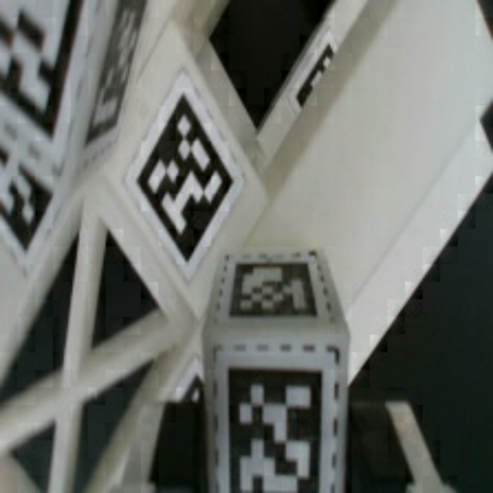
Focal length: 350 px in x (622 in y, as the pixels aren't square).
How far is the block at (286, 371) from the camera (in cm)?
7.0
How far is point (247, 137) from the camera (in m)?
0.198
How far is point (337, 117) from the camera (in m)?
0.100
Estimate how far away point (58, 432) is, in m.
0.128
